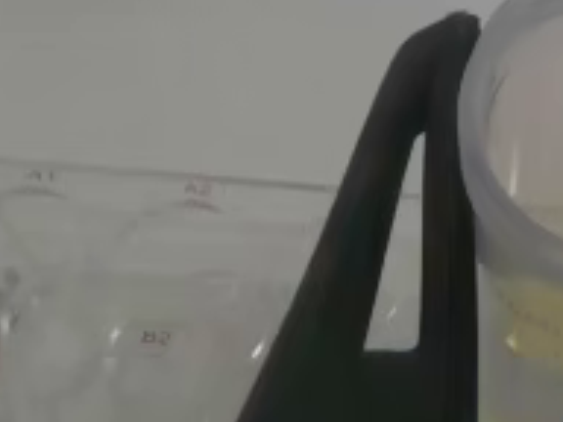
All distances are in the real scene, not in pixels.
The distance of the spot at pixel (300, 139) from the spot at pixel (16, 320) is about 10 centimeters.
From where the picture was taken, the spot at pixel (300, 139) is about 32 centimeters away.
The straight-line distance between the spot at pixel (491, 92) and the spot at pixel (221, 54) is 25 centimeters.
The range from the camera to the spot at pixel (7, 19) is 36 centimeters.
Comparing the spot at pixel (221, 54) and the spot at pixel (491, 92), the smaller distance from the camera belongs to the spot at pixel (491, 92).
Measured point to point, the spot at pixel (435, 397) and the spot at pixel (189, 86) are 27 centimeters apart.
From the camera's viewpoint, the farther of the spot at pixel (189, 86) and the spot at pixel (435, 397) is the spot at pixel (189, 86).
